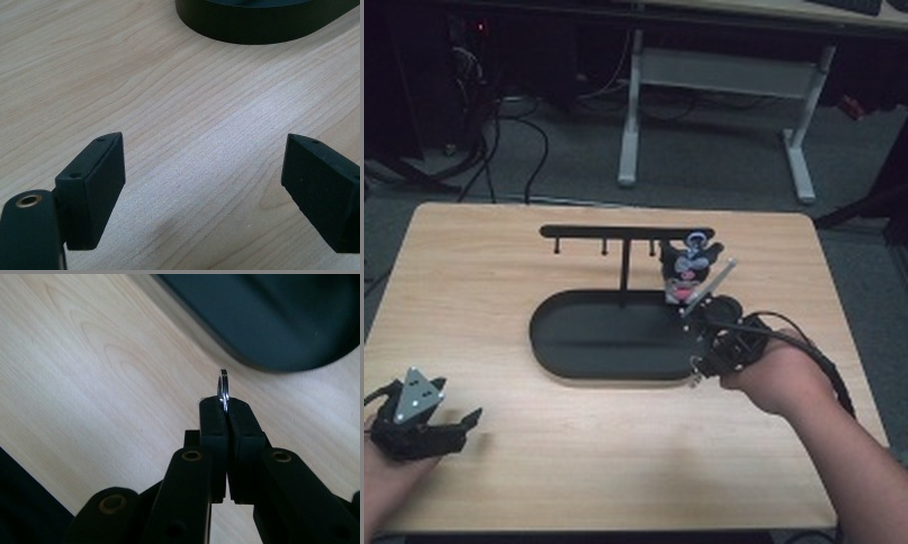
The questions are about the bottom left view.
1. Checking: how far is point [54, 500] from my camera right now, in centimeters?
around 25 cm
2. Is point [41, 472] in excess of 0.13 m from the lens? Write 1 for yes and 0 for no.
1
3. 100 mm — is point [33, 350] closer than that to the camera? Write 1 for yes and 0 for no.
0
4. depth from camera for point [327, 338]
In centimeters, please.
around 21 cm
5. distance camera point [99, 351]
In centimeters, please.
around 23 cm
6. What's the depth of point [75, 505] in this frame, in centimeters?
around 24 cm
